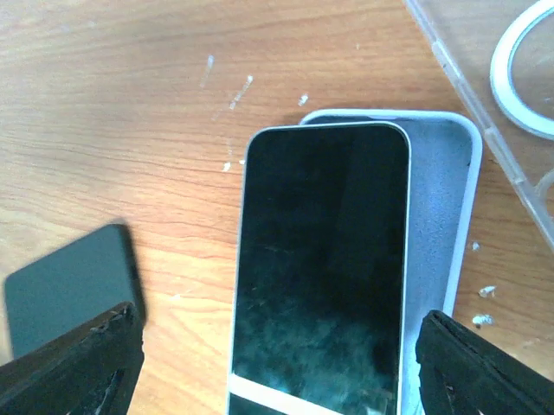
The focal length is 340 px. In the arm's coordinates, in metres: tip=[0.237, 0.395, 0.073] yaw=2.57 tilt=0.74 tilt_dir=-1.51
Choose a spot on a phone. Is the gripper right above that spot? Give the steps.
Phone: at (318, 319)
Going straight down, the gripper lands at: (334, 297)
Offset right in the image ≈ -0.006 m
Offset up in the image ≈ -0.009 m
Image right, in the arm's axes = (cos(yaw), sin(yaw)) = (cos(2.57), sin(2.57)) = (-0.841, 0.541)
Image up, in the arm's axes = (-sin(yaw), cos(yaw)) = (-0.541, -0.841)
Move = offset right · image right + offset up · image up = -0.006 · (-0.841, 0.541) + (-0.009) · (-0.541, -0.841) = (0.010, 0.004) m
New position = tip + move = (0.237, 0.395) + (0.010, 0.004) = (0.247, 0.399) m
Distance to move = √(0.010² + 0.004²) = 0.011 m
Lined up (within 0.02 m)? 0.011 < 0.02, so yes
